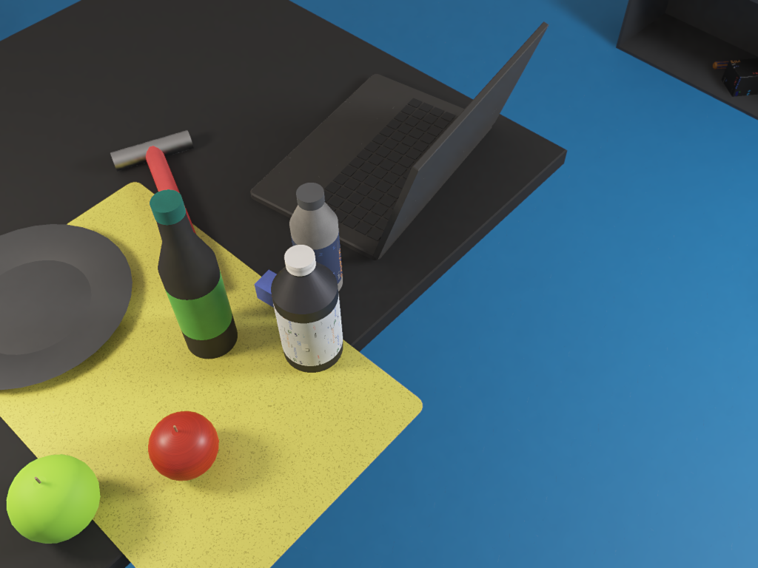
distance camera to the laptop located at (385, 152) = 106.4 centimeters
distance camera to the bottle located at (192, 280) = 76.5 centimeters
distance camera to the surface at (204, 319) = 81.5 centimeters
